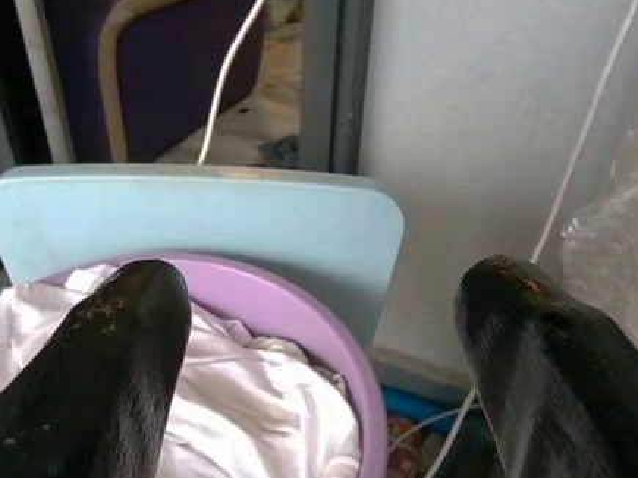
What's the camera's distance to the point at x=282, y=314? 17.7in
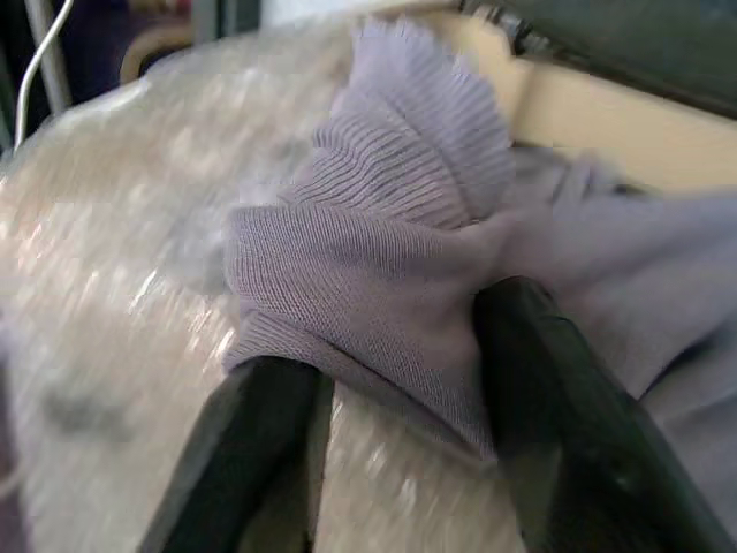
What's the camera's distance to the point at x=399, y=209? 3.3in
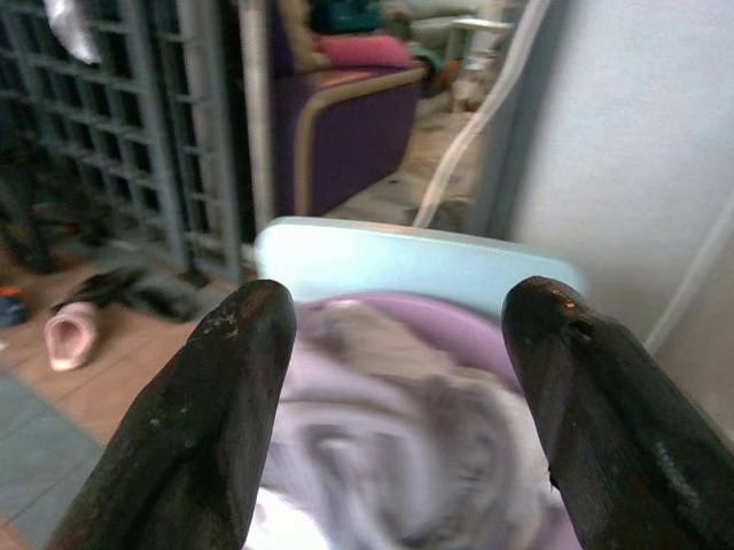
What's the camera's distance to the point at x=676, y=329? 27.6in
